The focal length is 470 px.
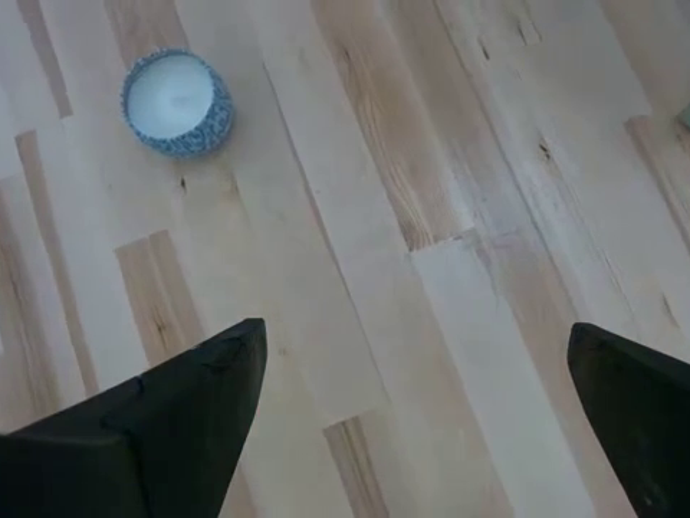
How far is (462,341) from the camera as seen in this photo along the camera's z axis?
278mm

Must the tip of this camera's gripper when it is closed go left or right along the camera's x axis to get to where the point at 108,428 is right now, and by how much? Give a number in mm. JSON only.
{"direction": "left", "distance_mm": 48}

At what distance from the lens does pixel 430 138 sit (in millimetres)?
296

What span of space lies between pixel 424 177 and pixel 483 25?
111 mm

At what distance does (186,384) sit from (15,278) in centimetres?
31.3

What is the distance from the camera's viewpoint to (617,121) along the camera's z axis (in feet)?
0.93

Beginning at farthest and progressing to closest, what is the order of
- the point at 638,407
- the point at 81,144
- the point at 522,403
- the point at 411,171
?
the point at 81,144 → the point at 411,171 → the point at 522,403 → the point at 638,407

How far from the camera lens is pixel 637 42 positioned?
28.6 centimetres

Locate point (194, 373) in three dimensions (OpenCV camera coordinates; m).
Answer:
(-0.024, 0.019, 0.078)

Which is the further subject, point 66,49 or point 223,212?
point 66,49

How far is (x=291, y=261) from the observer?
0.30 meters

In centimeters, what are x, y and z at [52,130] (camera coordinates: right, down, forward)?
(-20.0, -8.8, 33.1)

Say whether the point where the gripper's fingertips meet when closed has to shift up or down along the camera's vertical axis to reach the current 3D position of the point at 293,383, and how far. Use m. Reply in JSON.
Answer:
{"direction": "down", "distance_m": 0.057}

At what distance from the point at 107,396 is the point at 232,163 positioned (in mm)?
257

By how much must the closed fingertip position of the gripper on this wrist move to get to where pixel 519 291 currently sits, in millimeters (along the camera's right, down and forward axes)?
(89, 1, 169)

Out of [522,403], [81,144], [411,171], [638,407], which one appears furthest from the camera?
[81,144]

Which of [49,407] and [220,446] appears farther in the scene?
[49,407]

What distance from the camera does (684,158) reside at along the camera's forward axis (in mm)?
274

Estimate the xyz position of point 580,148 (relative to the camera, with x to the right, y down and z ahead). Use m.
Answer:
(0.148, -0.069, 0.283)

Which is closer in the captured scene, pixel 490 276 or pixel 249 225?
pixel 490 276

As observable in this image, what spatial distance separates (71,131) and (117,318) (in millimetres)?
133

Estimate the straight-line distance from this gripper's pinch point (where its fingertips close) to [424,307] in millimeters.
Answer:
178

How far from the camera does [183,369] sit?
0.08m

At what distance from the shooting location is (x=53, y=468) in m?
0.05

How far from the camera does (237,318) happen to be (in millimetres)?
298

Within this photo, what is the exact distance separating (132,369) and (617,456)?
28.7 centimetres

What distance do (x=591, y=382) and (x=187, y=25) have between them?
1.114 ft
